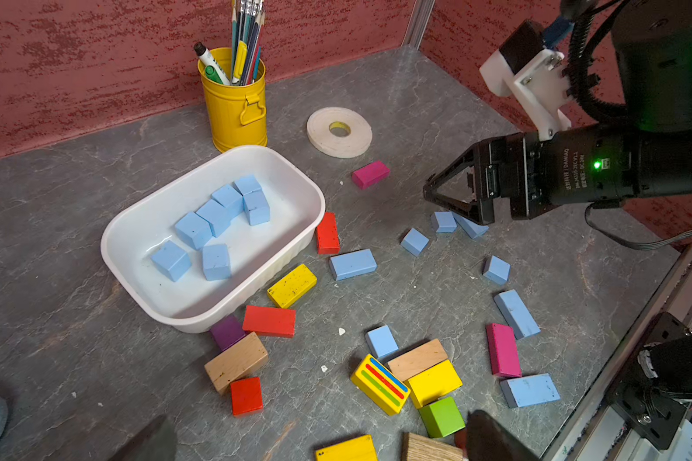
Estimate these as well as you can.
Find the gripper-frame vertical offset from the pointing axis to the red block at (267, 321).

down by 13.0 cm

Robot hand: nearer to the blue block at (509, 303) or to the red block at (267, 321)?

red block

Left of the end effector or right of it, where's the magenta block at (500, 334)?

right

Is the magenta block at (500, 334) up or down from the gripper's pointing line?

down

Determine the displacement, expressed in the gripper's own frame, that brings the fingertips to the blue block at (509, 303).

right by 26.0 cm, down by 14.5 cm, forward by 27.4 cm

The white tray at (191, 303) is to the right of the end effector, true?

no

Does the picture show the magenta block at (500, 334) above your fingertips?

yes

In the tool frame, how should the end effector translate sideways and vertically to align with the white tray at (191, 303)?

left by 15.7 cm, down by 11.8 cm

